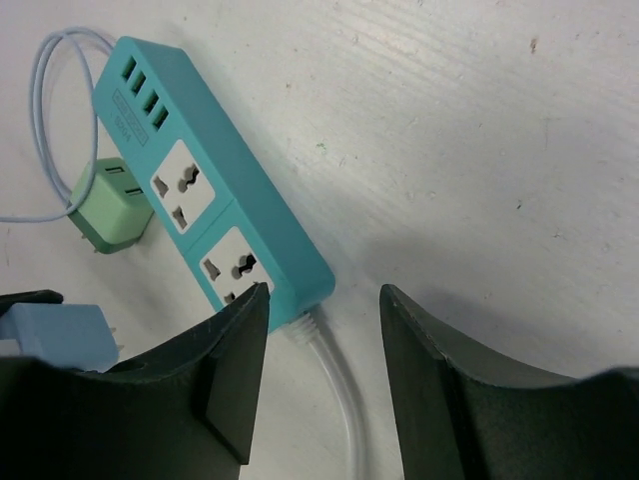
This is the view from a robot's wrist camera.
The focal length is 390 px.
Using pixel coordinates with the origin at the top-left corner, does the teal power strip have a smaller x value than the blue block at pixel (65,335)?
no
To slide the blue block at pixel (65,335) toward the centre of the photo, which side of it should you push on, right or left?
left
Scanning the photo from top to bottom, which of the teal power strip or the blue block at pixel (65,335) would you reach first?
the teal power strip
